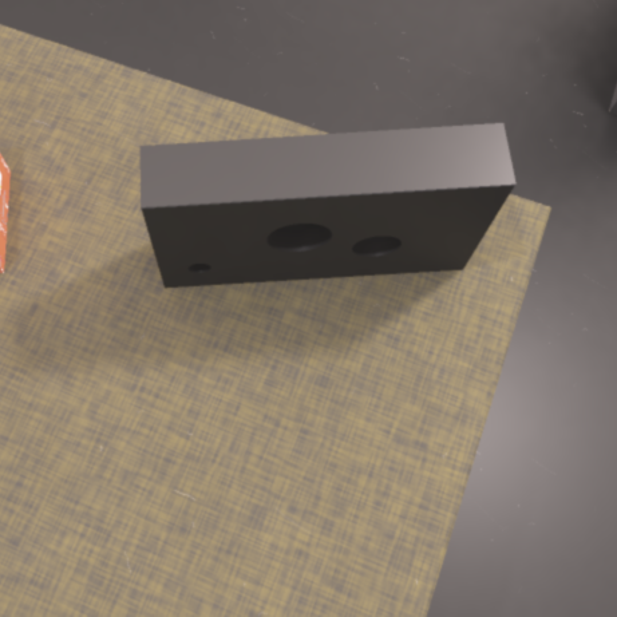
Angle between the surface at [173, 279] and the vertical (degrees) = 0
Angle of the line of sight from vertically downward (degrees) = 20
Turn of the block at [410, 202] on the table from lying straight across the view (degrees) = 5
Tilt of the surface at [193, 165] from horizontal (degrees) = 0
